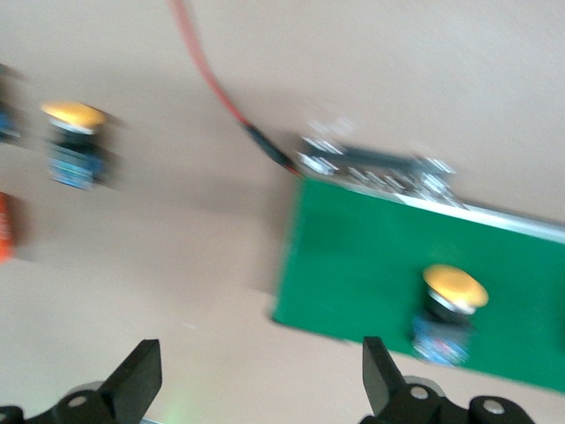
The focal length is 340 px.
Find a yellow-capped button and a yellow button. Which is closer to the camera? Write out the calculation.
Yellow-capped button: pixel (81, 117), depth ~ 31.8 cm
Yellow button: pixel (452, 283), depth ~ 27.6 cm
Compare the depths: 27.6 < 31.8
Closer to the camera: yellow button
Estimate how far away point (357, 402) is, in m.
0.456
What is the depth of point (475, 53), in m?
0.279
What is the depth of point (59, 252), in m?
0.418
